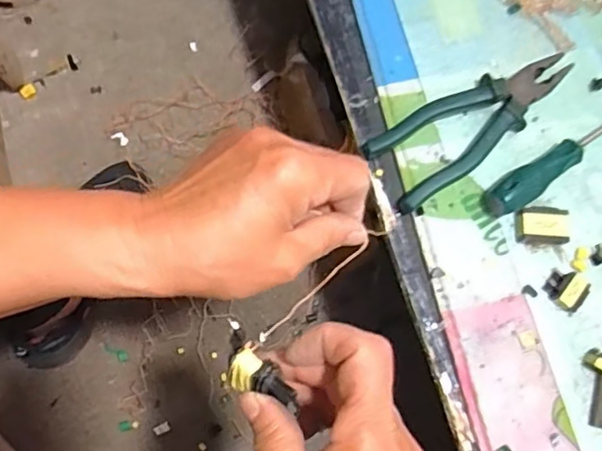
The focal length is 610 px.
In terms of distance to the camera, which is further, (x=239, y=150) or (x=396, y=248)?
(x=396, y=248)

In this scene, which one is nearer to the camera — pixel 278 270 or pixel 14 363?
pixel 278 270

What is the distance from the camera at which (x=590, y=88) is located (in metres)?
0.550

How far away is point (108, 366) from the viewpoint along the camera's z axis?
2.424 ft

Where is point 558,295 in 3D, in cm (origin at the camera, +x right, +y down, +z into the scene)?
(20.9, 5.7, 49.2)

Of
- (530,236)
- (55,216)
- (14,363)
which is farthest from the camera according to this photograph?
(14,363)

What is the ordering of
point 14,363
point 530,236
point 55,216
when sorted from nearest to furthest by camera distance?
point 55,216, point 530,236, point 14,363

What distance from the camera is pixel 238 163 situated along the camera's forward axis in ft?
0.928

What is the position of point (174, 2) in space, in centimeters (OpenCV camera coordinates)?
(-18.1, -32.0, 86.8)

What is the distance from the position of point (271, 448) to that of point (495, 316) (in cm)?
28.9

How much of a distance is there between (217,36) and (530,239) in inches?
21.52

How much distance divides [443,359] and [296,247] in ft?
0.818

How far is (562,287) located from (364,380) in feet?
1.003

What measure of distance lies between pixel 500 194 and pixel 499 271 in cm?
6.4

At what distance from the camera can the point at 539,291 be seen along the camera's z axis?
0.501m

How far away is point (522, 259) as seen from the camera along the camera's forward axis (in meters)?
0.508

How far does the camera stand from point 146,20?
85.3cm

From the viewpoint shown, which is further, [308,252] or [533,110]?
[533,110]

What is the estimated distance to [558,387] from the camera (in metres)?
0.484

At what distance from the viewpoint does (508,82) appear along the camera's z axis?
53.7 cm

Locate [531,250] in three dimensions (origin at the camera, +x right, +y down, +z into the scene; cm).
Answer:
(19.4, 2.1, 50.9)

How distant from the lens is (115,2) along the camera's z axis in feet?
2.800

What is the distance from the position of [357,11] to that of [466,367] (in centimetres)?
33.3
